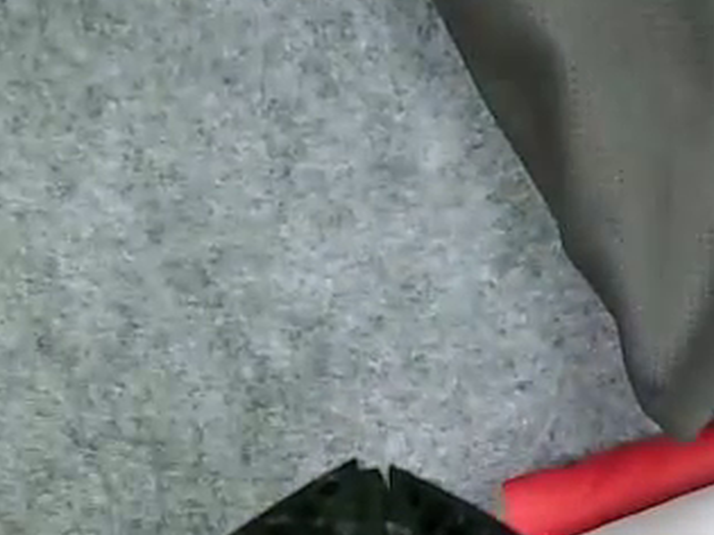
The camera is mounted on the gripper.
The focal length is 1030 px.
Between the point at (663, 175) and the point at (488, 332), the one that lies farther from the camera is the point at (488, 332).
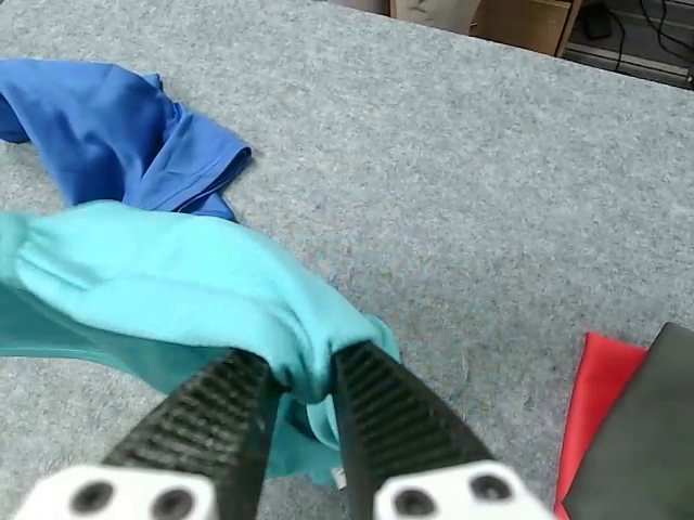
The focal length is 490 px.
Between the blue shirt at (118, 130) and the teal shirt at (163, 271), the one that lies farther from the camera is the blue shirt.
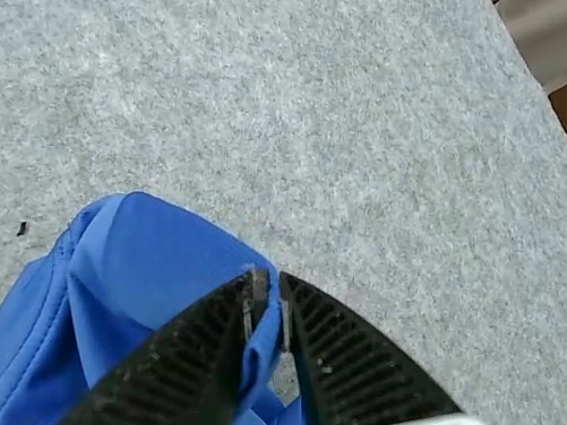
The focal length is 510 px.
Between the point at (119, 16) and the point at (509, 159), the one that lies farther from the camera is the point at (509, 159).
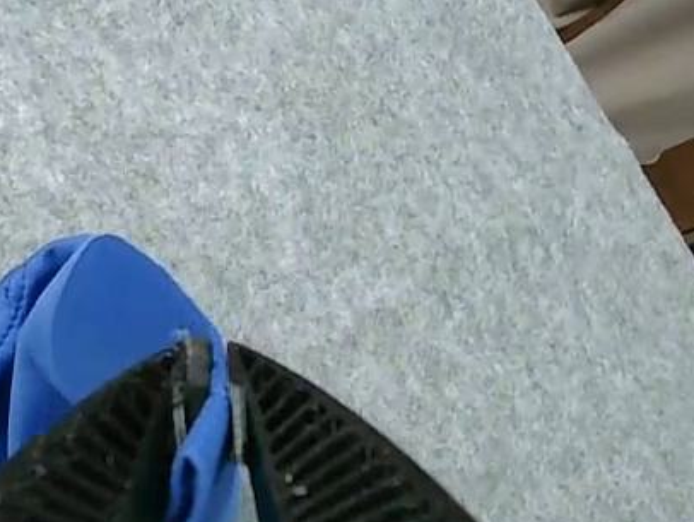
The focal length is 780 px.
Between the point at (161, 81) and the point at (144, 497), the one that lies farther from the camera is the point at (161, 81).
